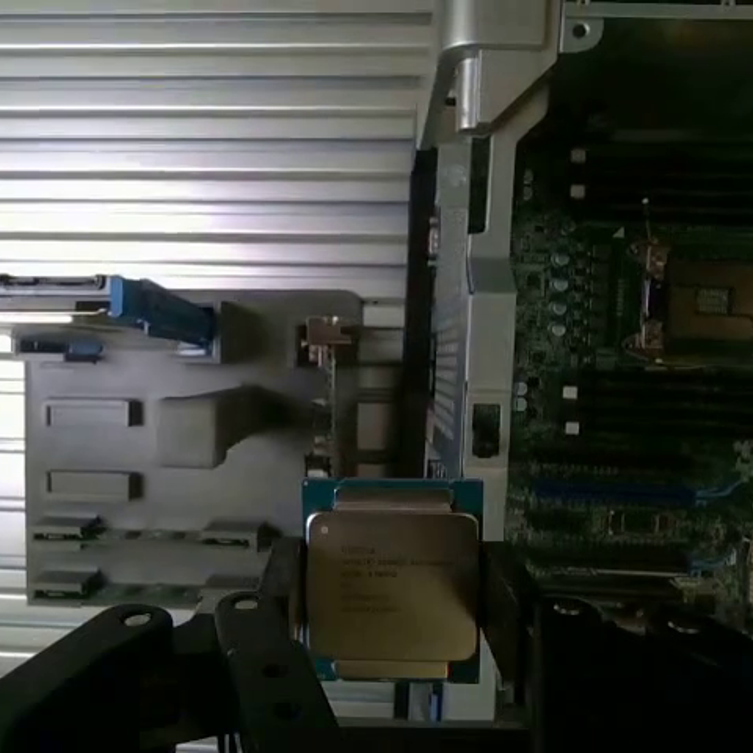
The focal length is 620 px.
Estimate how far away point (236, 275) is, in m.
0.399
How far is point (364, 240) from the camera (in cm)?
39.3
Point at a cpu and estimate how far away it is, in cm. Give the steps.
Location: (391, 579)
Opposite edges: (392, 480), (392, 678)
Apparent span = 678 - 480 = 198 px
Actual span: about 4.4 cm
Depth = focal length * actual span / apparent span = 620 * 4.4 / 198 = 13.8 cm
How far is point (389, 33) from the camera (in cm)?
38.7
